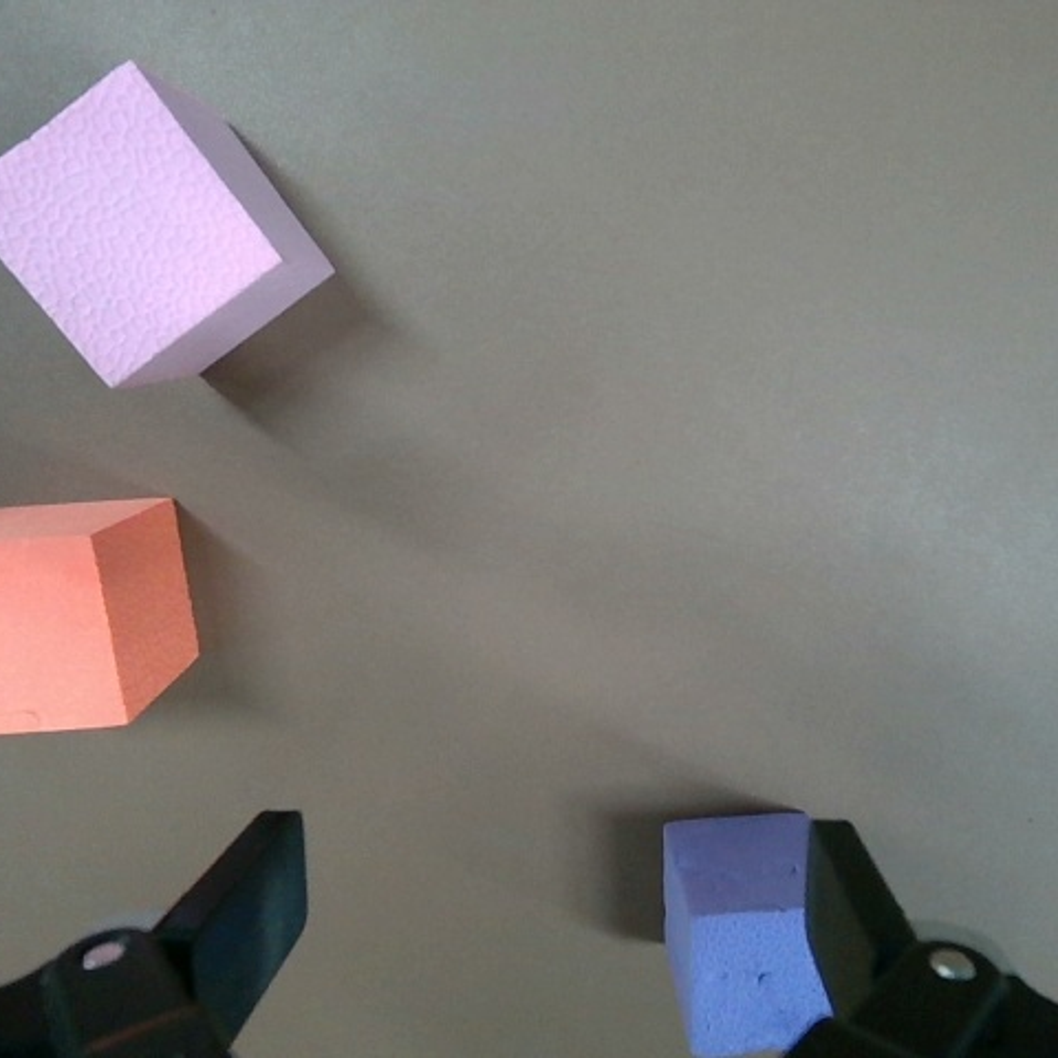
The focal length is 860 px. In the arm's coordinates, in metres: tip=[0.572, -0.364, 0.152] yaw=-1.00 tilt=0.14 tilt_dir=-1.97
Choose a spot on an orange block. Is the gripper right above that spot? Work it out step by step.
Orange block: at (38, 616)
Where the gripper would land: (548, 619)
Offset right in the image: about -0.148 m
Offset up in the image: about 0.025 m
Image right, in the arm's axes = (cos(yaw), sin(yaw)) = (cos(-1.00), sin(-1.00)) = (0.540, -0.841)
Image up, in the arm's axes = (-sin(yaw), cos(yaw)) = (0.841, 0.540)
Move = offset right * image right + offset up * image up = -0.148 * (0.540, -0.841) + 0.025 * (0.841, 0.540) = (-0.059, 0.138) m
Goal = tip + move = (0.572, -0.364) + (-0.059, 0.138) = (0.513, -0.226) m
Length of the move = sqrt((-0.059)^2 + 0.138^2) = 0.150 m
Lined up (within 0.02 m)? 0.150 >= 0.02, so no
